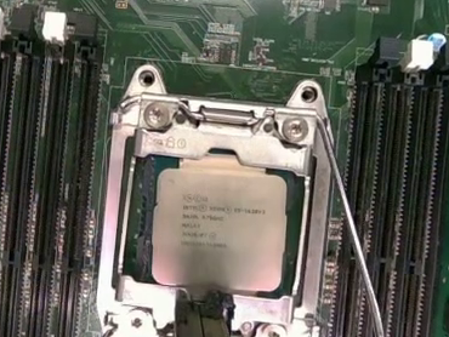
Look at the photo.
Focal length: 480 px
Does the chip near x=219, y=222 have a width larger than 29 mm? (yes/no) yes
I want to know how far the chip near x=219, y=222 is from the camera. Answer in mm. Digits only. 160
